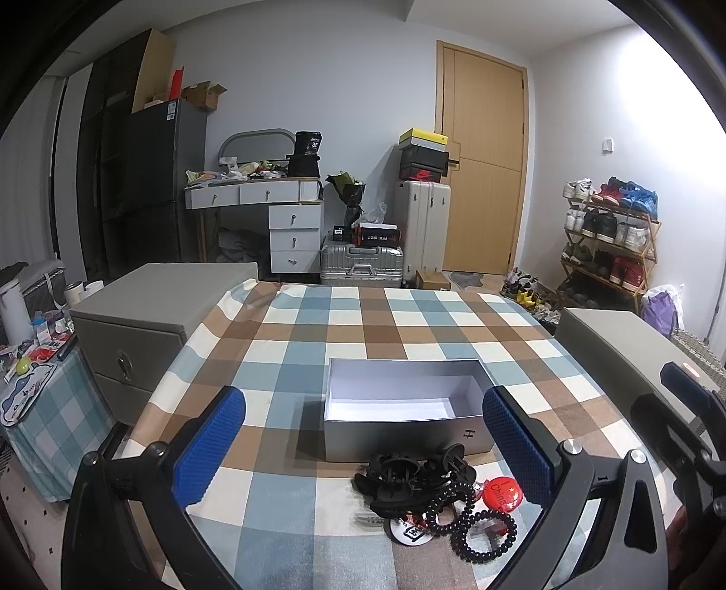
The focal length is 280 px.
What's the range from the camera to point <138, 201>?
141.4 centimeters
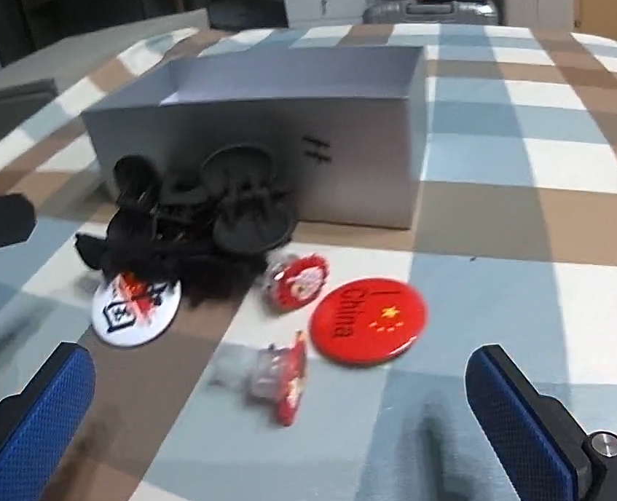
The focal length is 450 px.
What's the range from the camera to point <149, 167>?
18.7 centimeters
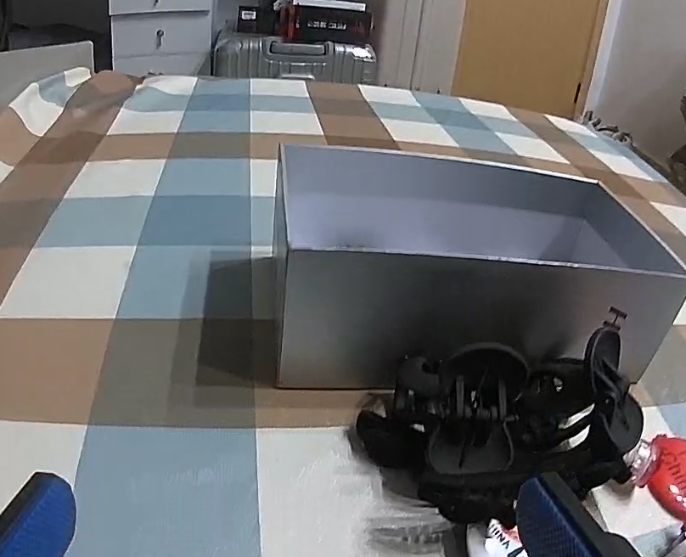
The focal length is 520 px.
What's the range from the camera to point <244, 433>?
18.0 centimeters
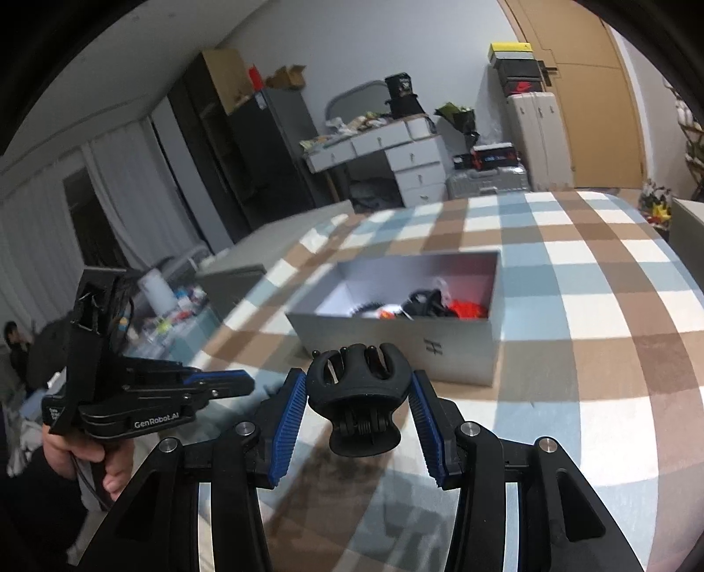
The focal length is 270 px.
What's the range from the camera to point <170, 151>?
217.5 centimeters
